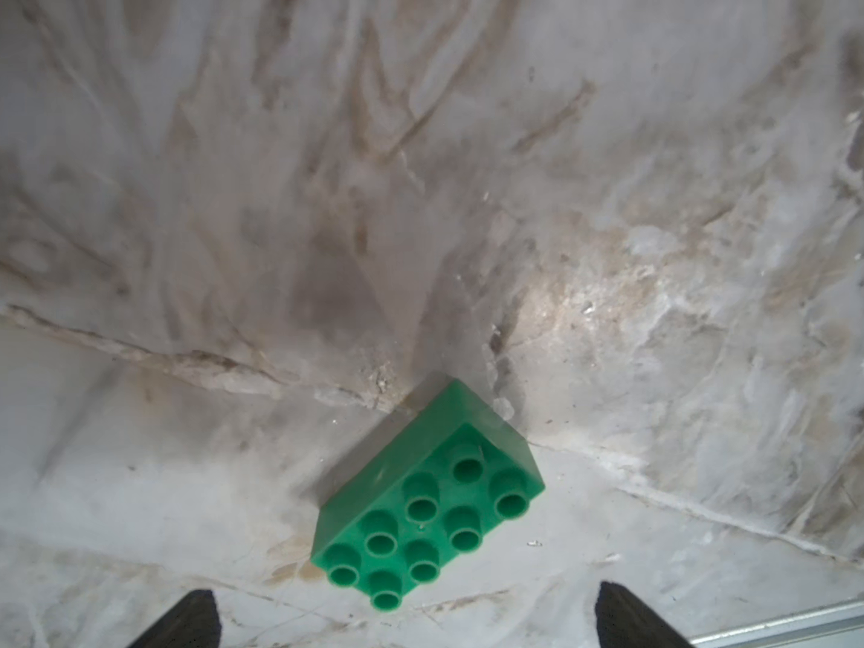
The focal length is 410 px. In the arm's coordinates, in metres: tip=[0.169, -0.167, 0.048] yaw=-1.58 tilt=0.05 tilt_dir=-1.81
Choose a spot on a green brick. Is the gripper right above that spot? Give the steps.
Green brick: at (427, 503)
Where the gripper would land: (404, 535)
Offset right in the picture ≈ 0.007 m
Offset up in the picture ≈ 0.010 m
Picture right, in the arm's axes = (cos(yaw), sin(yaw)) = (cos(-1.58), sin(-1.58)) = (-0.009, -1.000)
Picture up, in the arm's axes = (-sin(yaw), cos(yaw)) = (1.000, -0.009)
Move = offset right × picture right + offset up × picture up = 0.007 × (-0.009, -1.000) + 0.010 × (1.000, -0.009) = (0.010, -0.007) m
Goal = tip + move = (0.169, -0.167) + (0.010, -0.007) = (0.179, -0.174) m
Distance to move = √(0.010² + (-0.007)²) = 0.012 m
Lined up (within 0.02 m)? 0.012 < 0.02, so yes
